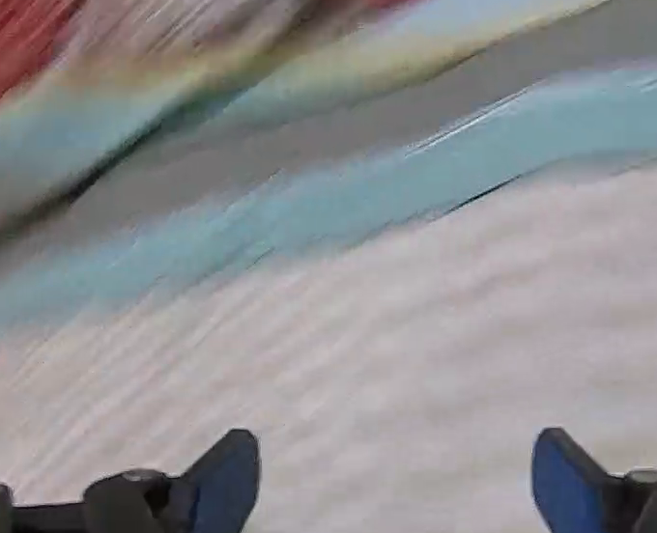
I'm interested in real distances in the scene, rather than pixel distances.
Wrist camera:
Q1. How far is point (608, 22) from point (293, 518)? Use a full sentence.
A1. From point (608, 22) to point (293, 518) it is 35.2 centimetres.

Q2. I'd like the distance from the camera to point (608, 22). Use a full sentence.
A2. The z-distance from the camera to point (608, 22) is 41.8 centimetres.

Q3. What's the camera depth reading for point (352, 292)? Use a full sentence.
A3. Point (352, 292) has a depth from the camera of 37.7 centimetres.

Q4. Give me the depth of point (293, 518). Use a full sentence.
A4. The distance between the lens and point (293, 518) is 28.8 centimetres.

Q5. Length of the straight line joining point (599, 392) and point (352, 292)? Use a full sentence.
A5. As the crow flies, point (599, 392) to point (352, 292) is 16.2 centimetres.

